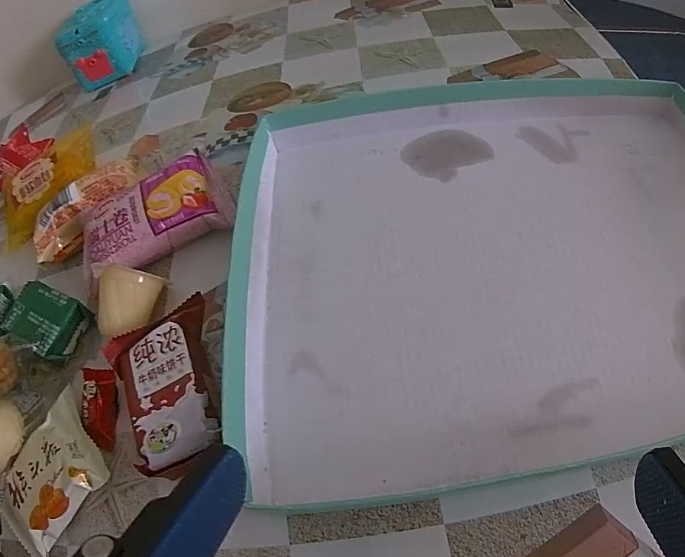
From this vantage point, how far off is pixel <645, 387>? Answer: Roughly 17.8 cm
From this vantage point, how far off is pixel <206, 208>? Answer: Roughly 26.6 cm
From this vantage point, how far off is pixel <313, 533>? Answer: Roughly 17.8 cm
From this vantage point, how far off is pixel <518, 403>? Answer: Roughly 18.9 cm
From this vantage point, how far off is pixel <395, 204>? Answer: Roughly 26.5 cm
